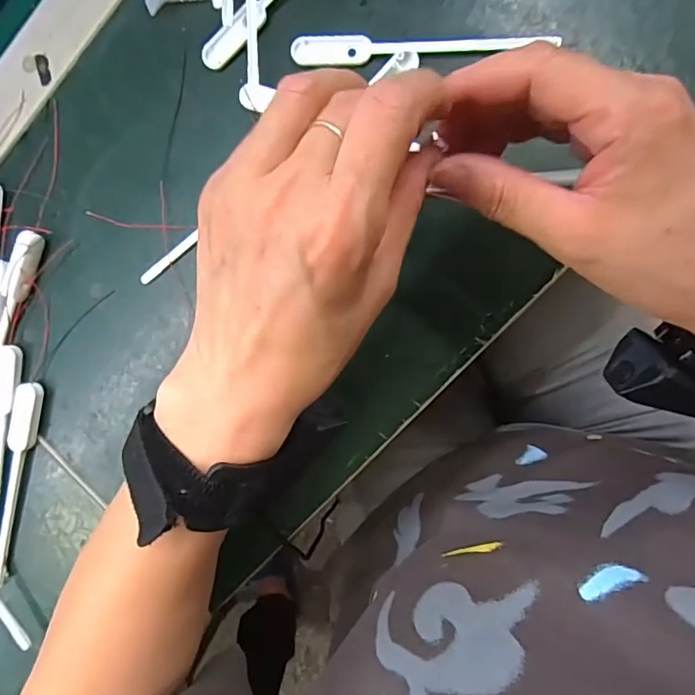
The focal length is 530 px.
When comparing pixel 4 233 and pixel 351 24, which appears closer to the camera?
pixel 351 24

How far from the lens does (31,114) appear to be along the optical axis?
332 millimetres

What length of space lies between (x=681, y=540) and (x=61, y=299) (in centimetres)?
36.7

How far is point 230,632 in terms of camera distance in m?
1.009

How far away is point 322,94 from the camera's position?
7.13 inches

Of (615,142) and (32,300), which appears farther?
(32,300)

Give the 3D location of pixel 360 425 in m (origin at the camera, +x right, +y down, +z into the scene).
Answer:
(0.008, 0.047, 0.320)

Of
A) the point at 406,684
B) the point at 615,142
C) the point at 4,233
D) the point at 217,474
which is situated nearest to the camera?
the point at 615,142

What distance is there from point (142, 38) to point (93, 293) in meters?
0.157

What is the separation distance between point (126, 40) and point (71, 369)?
0.207 meters

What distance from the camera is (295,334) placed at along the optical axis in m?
0.182

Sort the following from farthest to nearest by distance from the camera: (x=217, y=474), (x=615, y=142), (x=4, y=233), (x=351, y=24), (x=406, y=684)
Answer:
(x=4, y=233) → (x=351, y=24) → (x=406, y=684) → (x=217, y=474) → (x=615, y=142)

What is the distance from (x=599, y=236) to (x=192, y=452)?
6.90 inches

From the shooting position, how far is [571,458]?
339mm

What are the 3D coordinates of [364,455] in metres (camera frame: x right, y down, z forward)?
(0.010, 0.065, 0.319)

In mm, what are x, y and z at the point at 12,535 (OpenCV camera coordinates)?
(-228, 128, 357)

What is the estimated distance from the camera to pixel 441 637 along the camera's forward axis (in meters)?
0.237

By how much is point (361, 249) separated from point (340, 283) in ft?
0.045

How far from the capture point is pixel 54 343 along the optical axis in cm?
34.3

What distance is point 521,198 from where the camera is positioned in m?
0.200

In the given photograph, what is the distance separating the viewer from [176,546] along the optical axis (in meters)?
0.219

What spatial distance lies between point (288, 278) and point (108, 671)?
201 millimetres

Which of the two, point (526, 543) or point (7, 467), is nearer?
point (526, 543)
